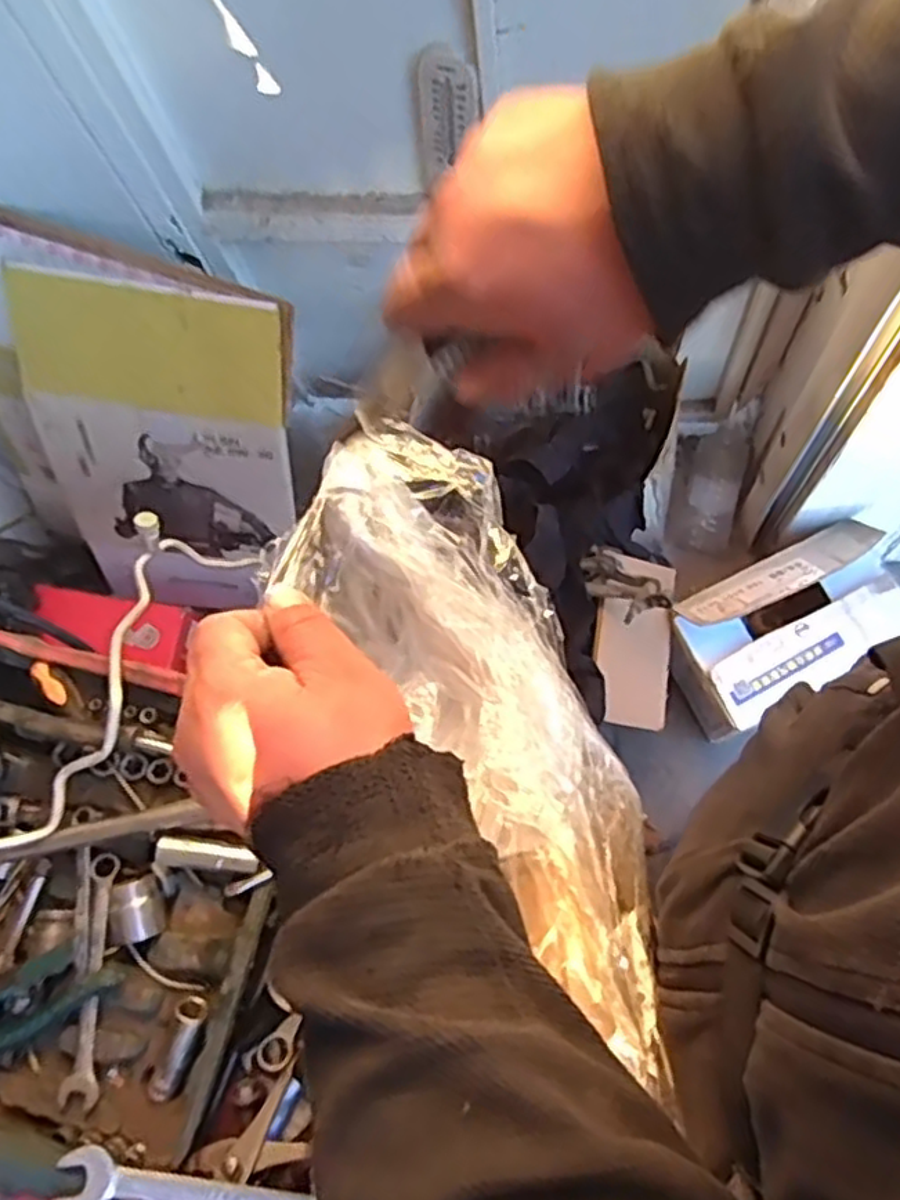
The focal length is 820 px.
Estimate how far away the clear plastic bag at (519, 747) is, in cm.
46.8
